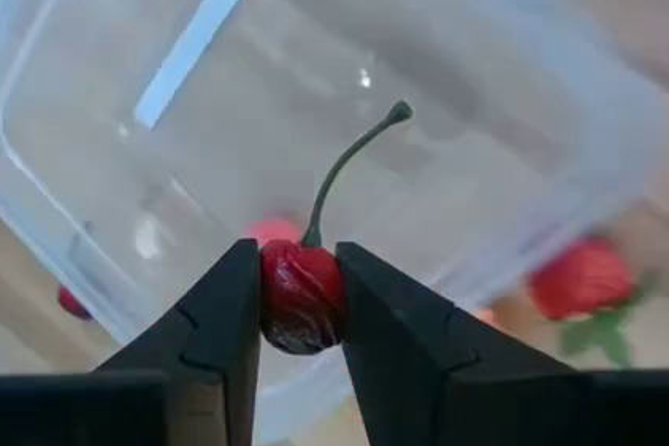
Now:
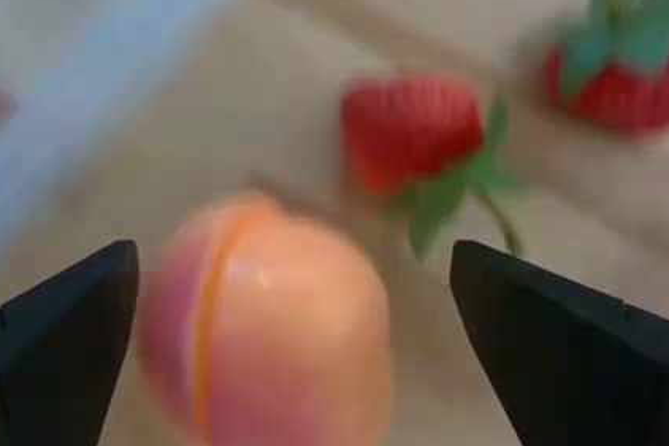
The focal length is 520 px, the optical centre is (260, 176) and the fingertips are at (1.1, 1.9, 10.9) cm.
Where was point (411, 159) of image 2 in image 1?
[575, 306]
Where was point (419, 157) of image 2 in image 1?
[580, 307]
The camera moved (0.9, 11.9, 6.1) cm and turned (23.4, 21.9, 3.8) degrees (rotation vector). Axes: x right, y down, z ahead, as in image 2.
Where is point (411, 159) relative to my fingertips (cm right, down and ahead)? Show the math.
In image 1: (575, 306)
Lens distortion: small
Without the rotation = (575, 306) rotated by (-23.4, -21.9, -3.8) degrees = (391, 513)
Shift in y = 513 - 159 = 354 px
Pixels from centre = 513 - 176 = 337 px
Depth = (focal length × move down - pixels from centre × move ahead) / shift = (520 × 11.9 - 337 × 6.1) / 354 = (6188 - 2055.7) / 354 = 4132.3 / 354 = 11.7 cm
Right of the camera = (x - centre x) × depth / focal length = (411 - 260) × 11.7 / 520 = 3.4 cm
Down from the camera = (y - centre y) × depth / focal length = (159 - 176) × 11.7 / 520 = -0.4 cm
Offset = (right, down, depth) - fingertips = (3.4, -0.4, 11.7) - (1.1, 1.9, 10.9) = (2.3, -2.3, 0.8) cm
Between the fingers? no
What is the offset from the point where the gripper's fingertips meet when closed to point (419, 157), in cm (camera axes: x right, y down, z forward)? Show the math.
In image 1: (580, 307)
Lens distortion: small
Without the rotation = (580, 307) rotated by (-23.4, -21.9, -3.8) degrees = (395, 513)
Shift in y = 513 - 157 = 356 px
Pixels from centre = 513 - 176 = 337 px
Depth = (focal length × move down - pixels from centre × move ahead) / shift = (520 × 11.9 - 337 × 6.1) / 356 = (6188 - 2055.7) / 356 = 4132.3 / 356 = 11.6 cm
Right of the camera = (x - centre x) × depth / focal length = (419 - 260) × 11.6 / 520 = 3.5 cm
Down from the camera = (y - centre y) × depth / focal length = (157 - 176) × 11.6 / 520 = -0.4 cm
Offset = (right, down, depth) - fingertips = (3.5, -0.4, 11.6) - (1.1, 1.9, 10.9) = (2.4, -2.3, 0.7) cm
Between the fingers? no
